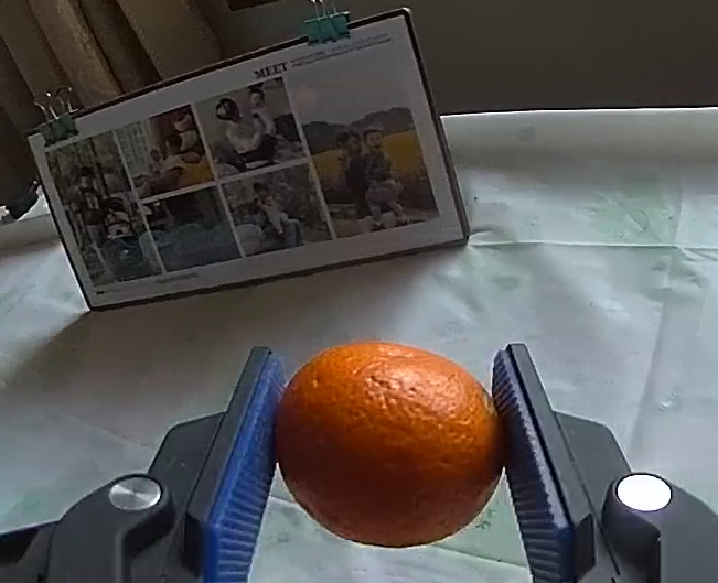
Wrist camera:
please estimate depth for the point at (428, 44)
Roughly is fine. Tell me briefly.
Looks like 77 cm.
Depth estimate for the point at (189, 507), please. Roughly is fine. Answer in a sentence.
It's roughly 8 cm from the lens.
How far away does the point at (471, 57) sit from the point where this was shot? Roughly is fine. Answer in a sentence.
I'd say 76 cm.
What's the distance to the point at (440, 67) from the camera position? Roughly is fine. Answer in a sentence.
I'd estimate 78 cm.
